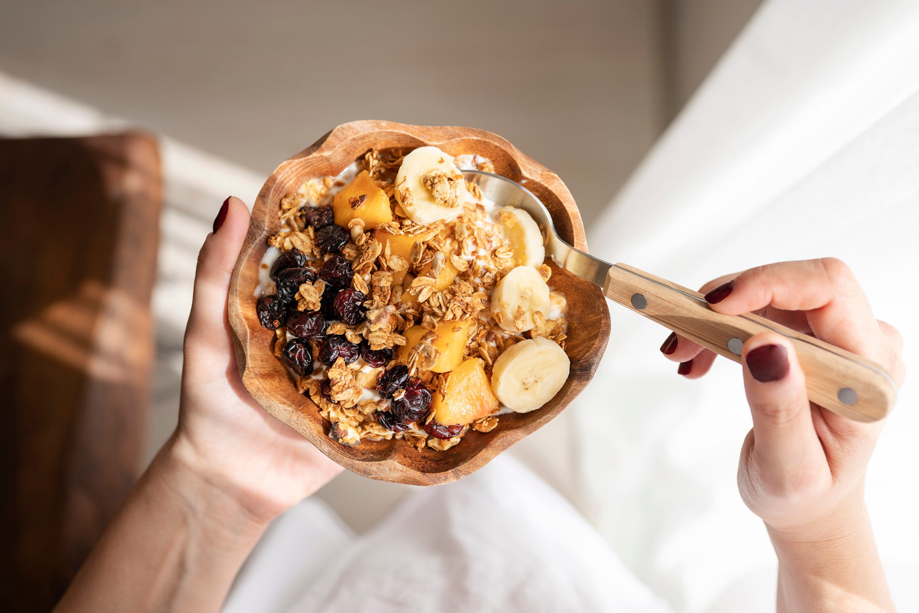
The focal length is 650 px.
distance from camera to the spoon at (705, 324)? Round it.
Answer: around 23 cm
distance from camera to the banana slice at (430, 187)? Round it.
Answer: around 26 cm
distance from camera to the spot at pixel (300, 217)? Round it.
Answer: around 27 cm
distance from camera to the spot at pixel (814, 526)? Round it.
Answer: around 25 cm
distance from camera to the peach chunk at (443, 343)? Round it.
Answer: around 26 cm
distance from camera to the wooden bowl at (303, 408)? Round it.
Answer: around 27 cm
